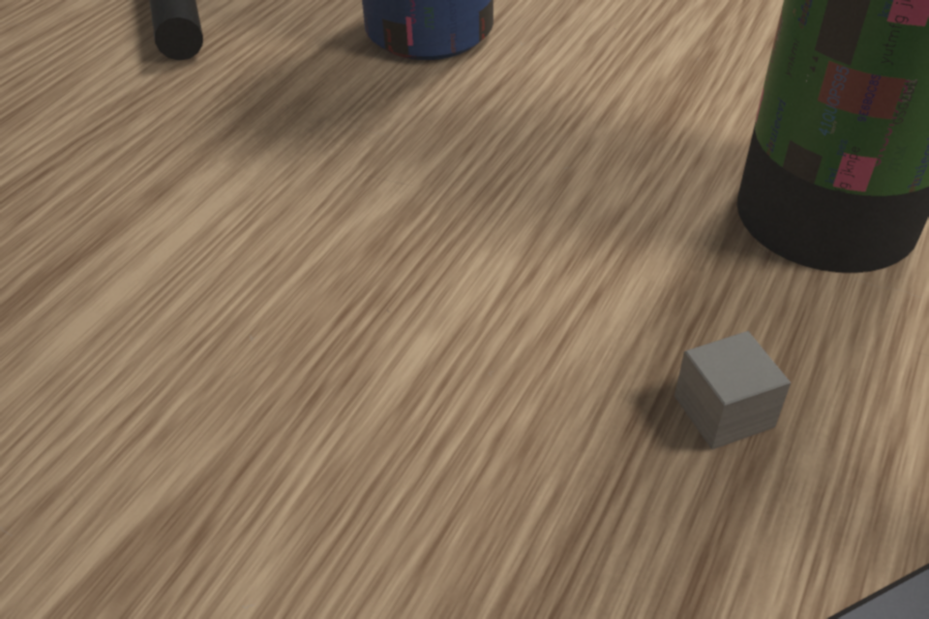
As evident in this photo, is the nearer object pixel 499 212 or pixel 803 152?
pixel 803 152

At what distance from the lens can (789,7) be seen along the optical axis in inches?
13.19

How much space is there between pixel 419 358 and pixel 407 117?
0.518ft

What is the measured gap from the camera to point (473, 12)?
0.483 meters

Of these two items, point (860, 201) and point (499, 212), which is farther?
point (499, 212)

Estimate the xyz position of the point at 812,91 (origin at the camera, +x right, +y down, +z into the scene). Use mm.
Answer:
(124, -78, 335)

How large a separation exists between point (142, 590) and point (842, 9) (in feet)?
0.957

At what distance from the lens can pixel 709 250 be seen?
1.279ft

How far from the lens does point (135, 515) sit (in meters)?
0.307

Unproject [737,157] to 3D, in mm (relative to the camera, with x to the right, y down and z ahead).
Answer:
(126, -70, 433)

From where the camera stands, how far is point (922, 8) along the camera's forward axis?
29.6 centimetres

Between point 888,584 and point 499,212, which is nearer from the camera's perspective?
point 888,584

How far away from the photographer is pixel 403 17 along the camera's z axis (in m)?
0.476

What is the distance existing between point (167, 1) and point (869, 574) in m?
0.428

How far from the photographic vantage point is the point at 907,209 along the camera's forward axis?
357 mm

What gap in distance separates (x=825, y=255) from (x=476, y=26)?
0.220m

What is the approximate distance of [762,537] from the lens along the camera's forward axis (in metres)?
0.296
